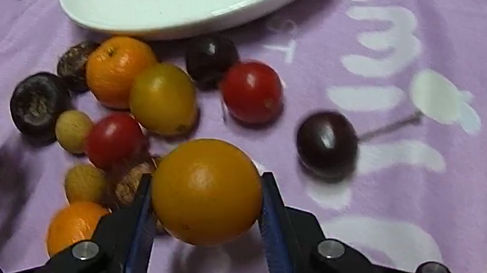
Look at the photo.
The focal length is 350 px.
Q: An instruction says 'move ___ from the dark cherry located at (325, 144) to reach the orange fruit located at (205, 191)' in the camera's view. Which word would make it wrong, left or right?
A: right
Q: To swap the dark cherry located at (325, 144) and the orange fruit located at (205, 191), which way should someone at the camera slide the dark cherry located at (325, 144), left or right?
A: left
